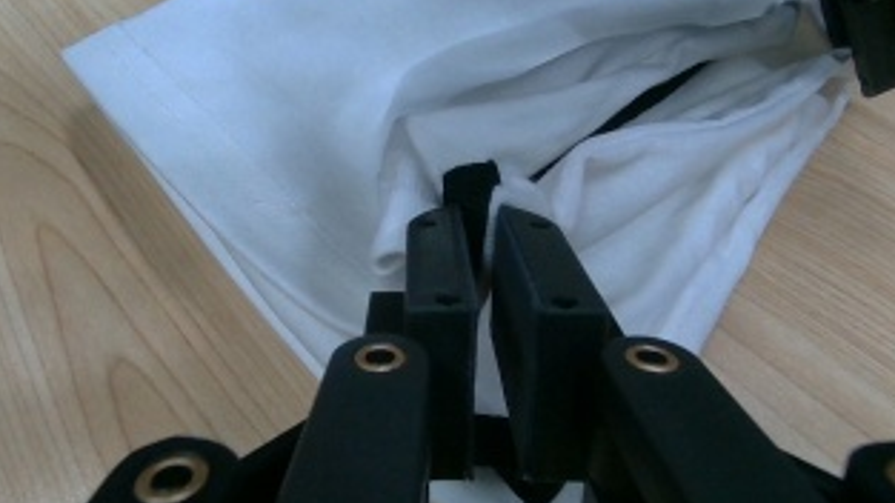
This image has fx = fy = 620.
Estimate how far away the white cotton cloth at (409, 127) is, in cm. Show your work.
Real span: about 21.0 cm
Edge pixels: (128, 142), (842, 104)
Span in the image = sqrt((842 - 128)^2 + (142 - 104)^2) = 715 px
Distance = focal length * real span / span in the image = 620 * 21.0 / 715 = 18.2 cm
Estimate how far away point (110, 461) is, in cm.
13.2
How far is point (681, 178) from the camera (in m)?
0.166
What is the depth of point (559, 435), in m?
0.079
